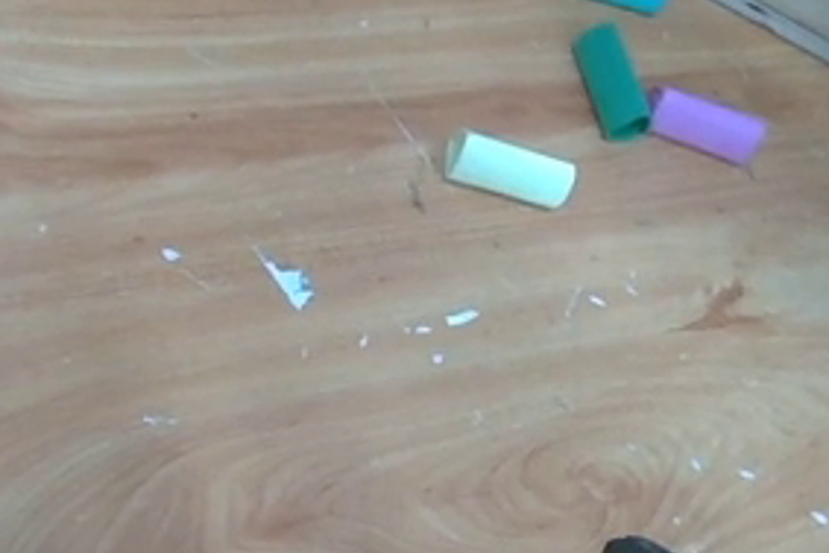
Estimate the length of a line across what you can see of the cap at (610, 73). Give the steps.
Physical span ~ 3.1 cm
Edge pixels: (593, 28), (634, 138)
Span in the image = sqrt((634 - 593)**2 + (138 - 28)**2) = 117 px
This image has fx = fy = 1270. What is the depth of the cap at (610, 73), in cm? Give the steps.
Depth = focal length * physical span / span in the image = 1270 * 3.1 / 117 = 33.6 cm
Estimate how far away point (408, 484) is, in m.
0.276
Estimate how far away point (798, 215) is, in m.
0.338
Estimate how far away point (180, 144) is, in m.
0.292
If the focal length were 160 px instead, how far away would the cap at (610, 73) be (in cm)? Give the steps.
Depth = focal length * physical span / span in the image = 160 * 3.1 / 117 = 4.2 cm
